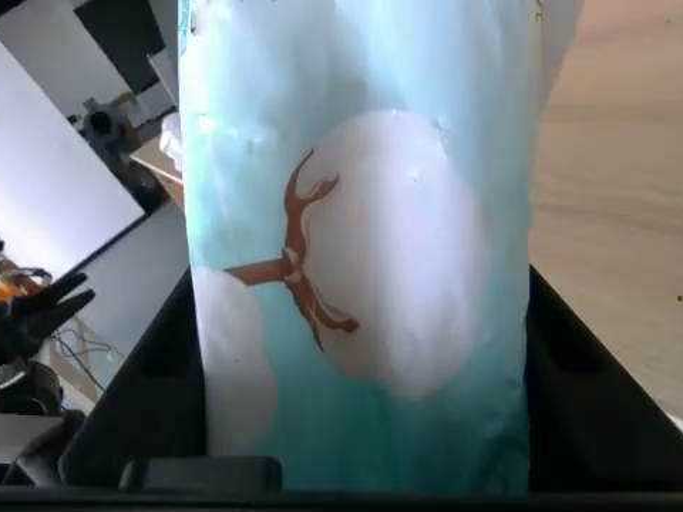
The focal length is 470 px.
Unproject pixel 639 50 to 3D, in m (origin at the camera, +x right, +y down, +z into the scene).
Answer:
(0.291, -0.201, 0.464)

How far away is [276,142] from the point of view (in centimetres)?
7.9

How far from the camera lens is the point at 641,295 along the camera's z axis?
0.273 metres

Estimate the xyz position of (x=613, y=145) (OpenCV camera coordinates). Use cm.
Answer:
(21.7, -8.8, 37.7)

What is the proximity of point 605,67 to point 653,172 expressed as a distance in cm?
19.2

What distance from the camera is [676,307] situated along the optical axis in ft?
0.847

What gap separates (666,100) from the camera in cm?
39.0

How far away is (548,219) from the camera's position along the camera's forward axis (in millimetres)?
351

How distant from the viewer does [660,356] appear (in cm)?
24.4

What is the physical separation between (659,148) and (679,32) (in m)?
0.194

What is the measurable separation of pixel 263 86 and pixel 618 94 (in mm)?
451

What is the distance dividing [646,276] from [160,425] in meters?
0.293

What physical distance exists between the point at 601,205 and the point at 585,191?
21 millimetres

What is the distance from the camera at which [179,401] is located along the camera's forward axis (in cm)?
7.9

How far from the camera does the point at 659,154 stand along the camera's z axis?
0.347 m

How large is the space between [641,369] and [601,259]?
8.2 cm

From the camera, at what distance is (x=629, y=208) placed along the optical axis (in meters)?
0.323

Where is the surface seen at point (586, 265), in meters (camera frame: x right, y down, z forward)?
(0.158, 0.006, 0.305)
